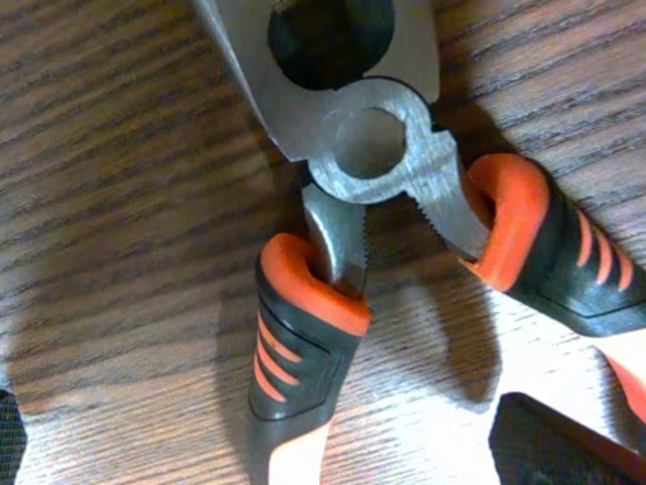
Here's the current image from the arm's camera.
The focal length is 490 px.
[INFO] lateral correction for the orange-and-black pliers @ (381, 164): right
